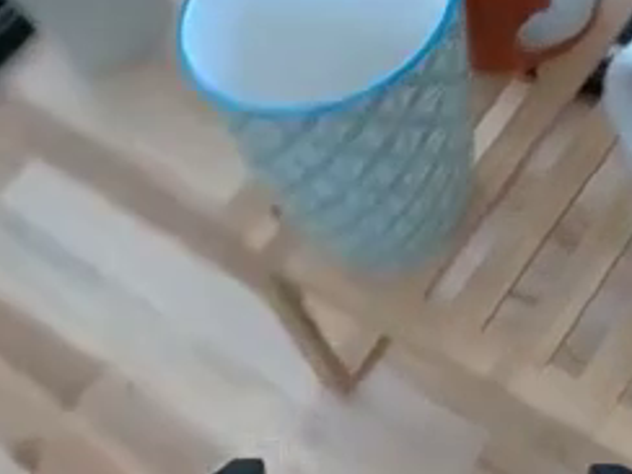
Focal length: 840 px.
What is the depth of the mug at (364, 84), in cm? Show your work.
Actual size ≈ 7.9 cm
Edges: (206, 97), (469, 77)
Size in pixels = sqrt((469 - 206)^2 + (97 - 77)^2) = 264 px
Distance = focal length * actual size / size in pixels = 840 * 7.9 / 264 = 25.1 cm
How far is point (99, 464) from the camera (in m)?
0.52
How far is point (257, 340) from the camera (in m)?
0.53
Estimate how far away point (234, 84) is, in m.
0.24
